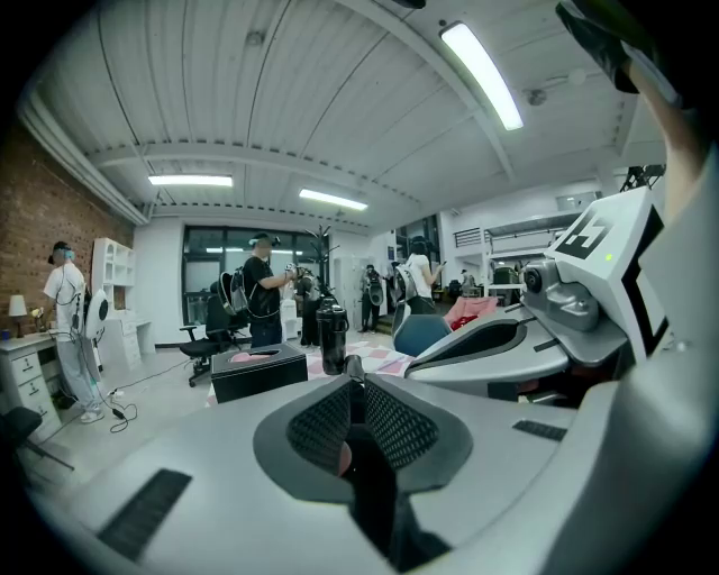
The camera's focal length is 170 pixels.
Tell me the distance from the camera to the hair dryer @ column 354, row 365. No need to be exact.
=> 440 millimetres
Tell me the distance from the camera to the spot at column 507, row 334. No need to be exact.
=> 102 millimetres
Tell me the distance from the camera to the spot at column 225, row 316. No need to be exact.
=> 1888 millimetres
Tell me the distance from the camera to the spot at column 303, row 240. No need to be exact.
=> 4206 millimetres
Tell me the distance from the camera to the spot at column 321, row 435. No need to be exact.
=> 68 millimetres
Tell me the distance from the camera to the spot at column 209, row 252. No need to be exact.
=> 3012 millimetres
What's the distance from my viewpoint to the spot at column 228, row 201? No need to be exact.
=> 2743 millimetres
